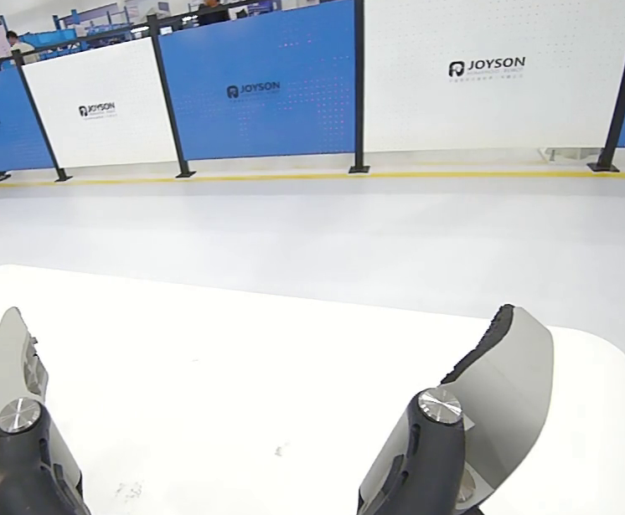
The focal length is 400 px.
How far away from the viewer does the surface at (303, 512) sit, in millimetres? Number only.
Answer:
303
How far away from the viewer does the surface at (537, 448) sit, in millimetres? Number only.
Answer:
349
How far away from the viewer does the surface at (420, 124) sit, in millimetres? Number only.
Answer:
2697
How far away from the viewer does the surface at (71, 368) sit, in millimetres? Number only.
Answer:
449
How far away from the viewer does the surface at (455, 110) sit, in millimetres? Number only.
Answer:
2620
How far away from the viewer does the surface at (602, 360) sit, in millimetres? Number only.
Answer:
432
